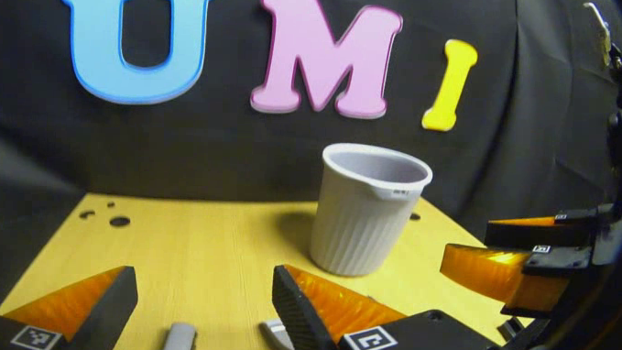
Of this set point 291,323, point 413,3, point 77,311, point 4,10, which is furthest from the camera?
point 413,3

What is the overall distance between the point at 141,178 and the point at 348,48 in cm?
48.0

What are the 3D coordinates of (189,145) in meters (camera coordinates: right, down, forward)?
(-0.216, -0.059, 0.486)

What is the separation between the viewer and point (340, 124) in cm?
56.5

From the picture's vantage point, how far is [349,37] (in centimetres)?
47.5

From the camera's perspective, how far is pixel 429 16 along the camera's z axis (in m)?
0.513

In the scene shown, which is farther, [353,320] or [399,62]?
[399,62]

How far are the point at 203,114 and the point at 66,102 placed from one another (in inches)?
10.11

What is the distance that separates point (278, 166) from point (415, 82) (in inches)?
13.93

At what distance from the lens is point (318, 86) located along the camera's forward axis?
506 mm

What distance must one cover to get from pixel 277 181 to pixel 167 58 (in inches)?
13.37

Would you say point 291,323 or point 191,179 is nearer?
point 291,323

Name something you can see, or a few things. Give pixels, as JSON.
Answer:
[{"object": "wooden desktop", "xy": [208, 244]}, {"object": "grey dustpan", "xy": [274, 337]}, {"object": "bin", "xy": [365, 208]}]

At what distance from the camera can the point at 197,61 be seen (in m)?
0.412

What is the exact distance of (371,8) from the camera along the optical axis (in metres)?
0.461

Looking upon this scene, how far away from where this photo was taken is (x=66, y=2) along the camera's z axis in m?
0.266

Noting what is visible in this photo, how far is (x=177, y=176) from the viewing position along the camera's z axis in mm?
512

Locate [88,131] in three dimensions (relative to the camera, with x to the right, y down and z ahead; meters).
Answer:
(-0.389, -0.082, 0.404)
